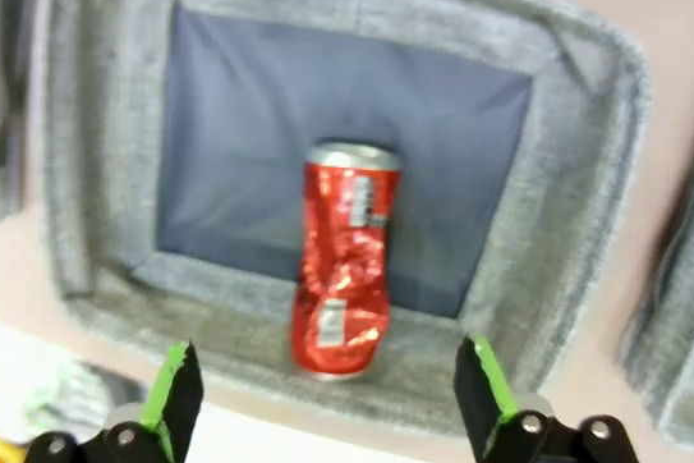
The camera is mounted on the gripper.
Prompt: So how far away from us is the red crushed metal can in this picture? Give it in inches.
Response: about 8.5 in

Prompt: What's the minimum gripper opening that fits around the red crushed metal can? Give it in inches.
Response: about 1.7 in

